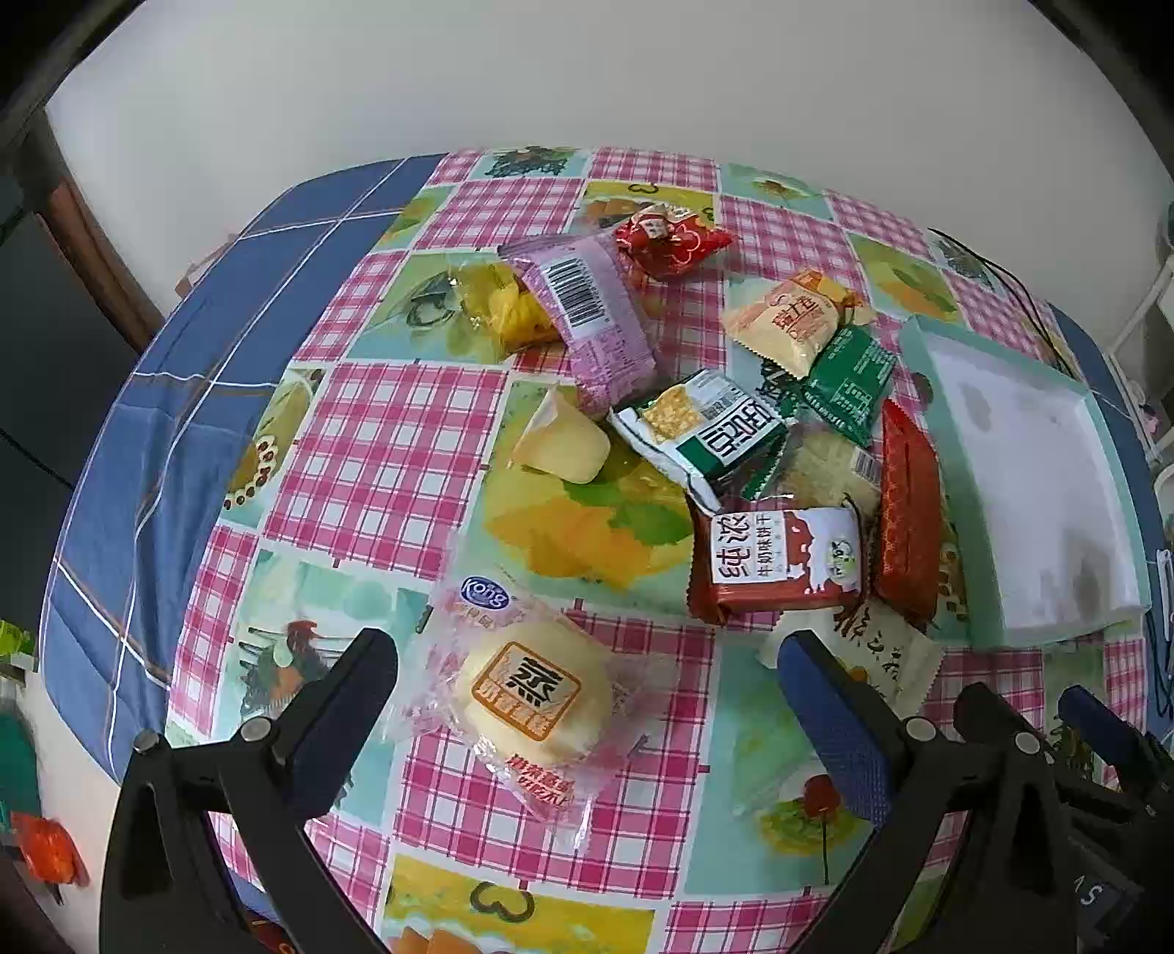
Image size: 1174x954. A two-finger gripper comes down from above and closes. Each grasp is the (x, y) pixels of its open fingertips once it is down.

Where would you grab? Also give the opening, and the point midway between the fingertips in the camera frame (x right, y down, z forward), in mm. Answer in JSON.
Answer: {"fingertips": [[467, 773], [601, 611]], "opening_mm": 85, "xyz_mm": [-19, 73, 160]}

